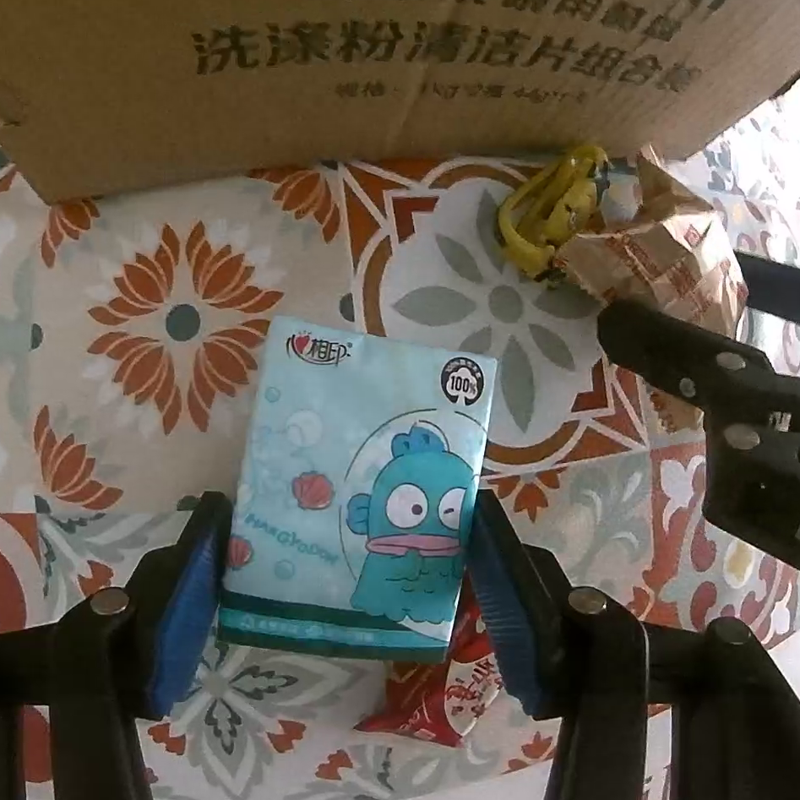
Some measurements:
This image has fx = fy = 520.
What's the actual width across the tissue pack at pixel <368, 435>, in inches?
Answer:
1.9 inches.
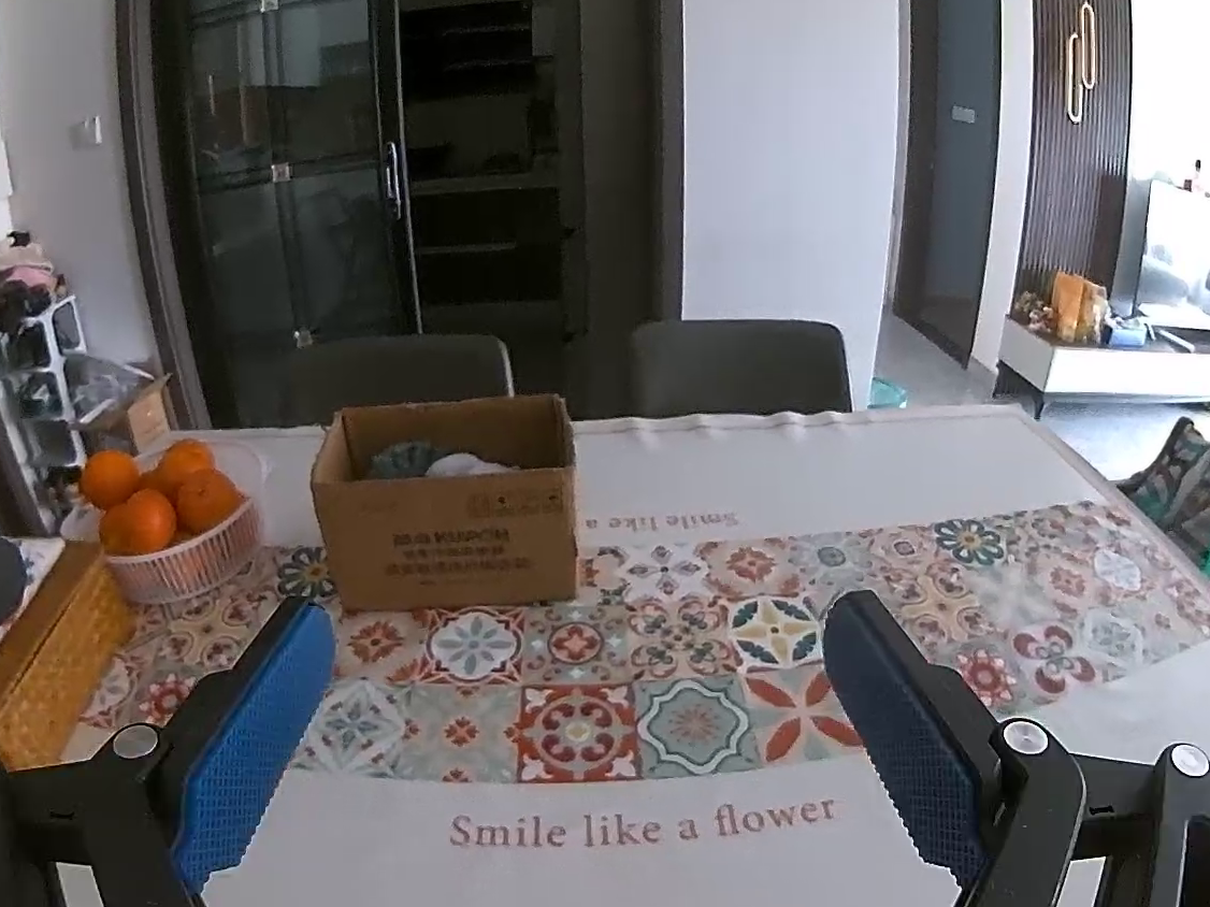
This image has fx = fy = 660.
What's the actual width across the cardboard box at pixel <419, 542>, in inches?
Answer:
8.9 inches.
